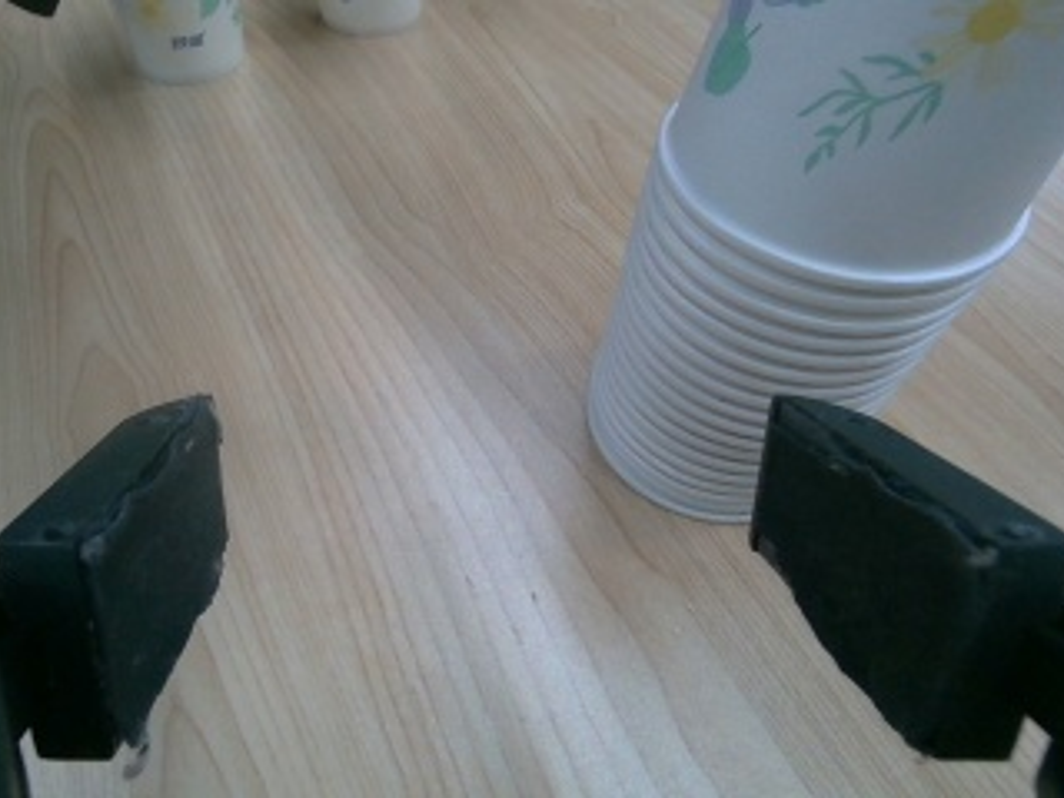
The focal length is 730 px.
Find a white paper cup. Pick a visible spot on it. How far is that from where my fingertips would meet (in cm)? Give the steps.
Where the fingertips would meet: at (488, 440), depth ≈ 11.2 cm
White paper cup: at (164, 51), depth ≈ 33.2 cm
Forward = object depth − fingertip depth = 33.2 − 11.2 = 22.0 cm
Right of the fingertips ≈ -13.2 cm
Down from the fingertips ≈ -16.7 cm
Total distance = √(forward² + right² + down²) = √(22.0² + (-13.2)² + (-16.7)²) = 30.6 cm
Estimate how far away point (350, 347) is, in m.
0.246
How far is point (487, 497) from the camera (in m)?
0.211
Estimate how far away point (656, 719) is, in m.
0.175
